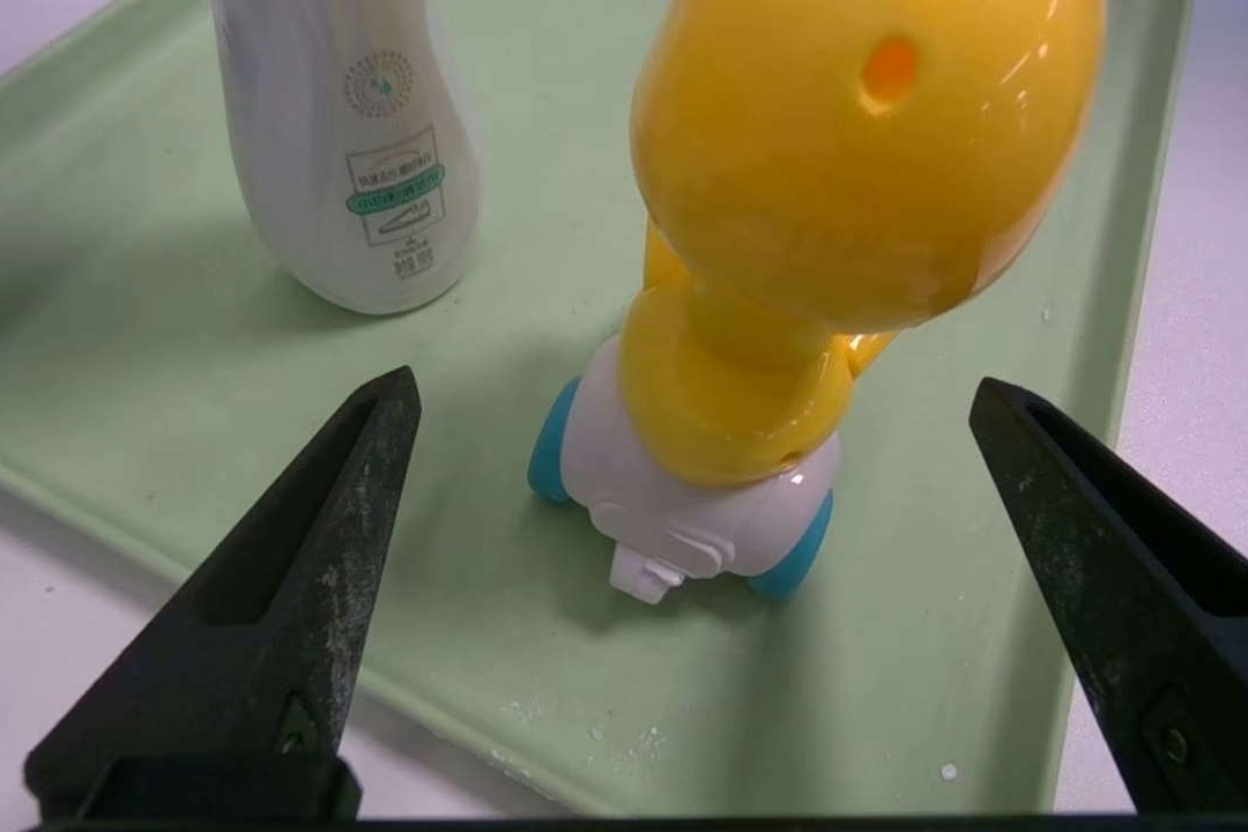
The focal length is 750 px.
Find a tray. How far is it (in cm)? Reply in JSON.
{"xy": [130, 368], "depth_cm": 15.8}
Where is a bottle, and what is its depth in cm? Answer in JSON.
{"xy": [346, 108], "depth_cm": 12.0}
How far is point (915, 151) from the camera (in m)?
0.068
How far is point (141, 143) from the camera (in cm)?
18.5
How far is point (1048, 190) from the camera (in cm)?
7.6
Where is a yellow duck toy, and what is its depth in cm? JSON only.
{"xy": [854, 125], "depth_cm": 6.7}
